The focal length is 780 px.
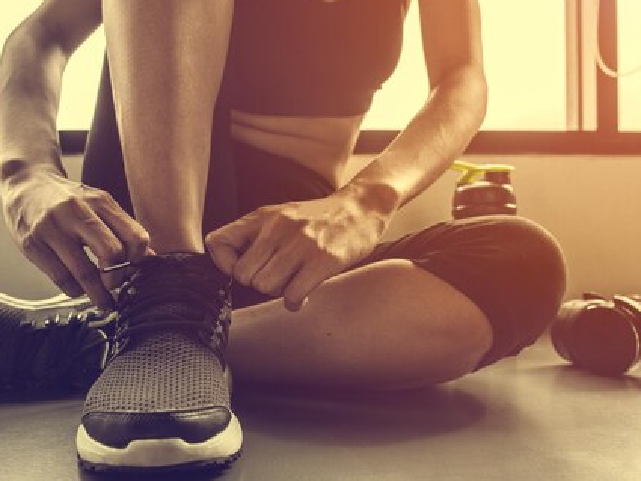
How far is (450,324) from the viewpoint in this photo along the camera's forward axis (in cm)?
88

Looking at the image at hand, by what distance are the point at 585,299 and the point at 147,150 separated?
33.1 inches

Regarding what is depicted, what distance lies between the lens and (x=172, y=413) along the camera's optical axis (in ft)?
2.00

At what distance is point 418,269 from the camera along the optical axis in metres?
0.91

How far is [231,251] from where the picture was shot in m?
0.67

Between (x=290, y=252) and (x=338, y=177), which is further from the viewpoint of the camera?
(x=338, y=177)

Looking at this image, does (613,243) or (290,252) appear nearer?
(290,252)

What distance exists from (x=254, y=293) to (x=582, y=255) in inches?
43.0

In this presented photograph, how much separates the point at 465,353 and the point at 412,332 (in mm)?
73

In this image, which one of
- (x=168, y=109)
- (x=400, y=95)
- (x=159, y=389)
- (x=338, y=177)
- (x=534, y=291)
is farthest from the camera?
(x=400, y=95)

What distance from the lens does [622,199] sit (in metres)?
1.88

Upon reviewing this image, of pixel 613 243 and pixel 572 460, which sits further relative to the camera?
pixel 613 243

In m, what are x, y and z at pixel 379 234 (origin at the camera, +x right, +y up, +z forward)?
(0.06, 0.01, 0.77)

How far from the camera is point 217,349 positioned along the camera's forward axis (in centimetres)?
74

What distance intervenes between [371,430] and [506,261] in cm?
26

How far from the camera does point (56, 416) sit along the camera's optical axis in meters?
0.89

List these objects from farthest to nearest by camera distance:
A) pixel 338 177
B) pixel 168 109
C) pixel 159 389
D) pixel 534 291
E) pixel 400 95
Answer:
pixel 400 95, pixel 338 177, pixel 534 291, pixel 168 109, pixel 159 389

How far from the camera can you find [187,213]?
74cm

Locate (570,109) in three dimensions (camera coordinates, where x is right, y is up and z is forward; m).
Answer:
(0.64, 0.34, 2.01)

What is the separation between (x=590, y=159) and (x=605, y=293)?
1.05 ft

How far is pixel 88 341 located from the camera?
965mm

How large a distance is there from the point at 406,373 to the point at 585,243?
1.06 m

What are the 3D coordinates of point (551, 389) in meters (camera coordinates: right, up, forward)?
(0.32, -0.20, 1.07)
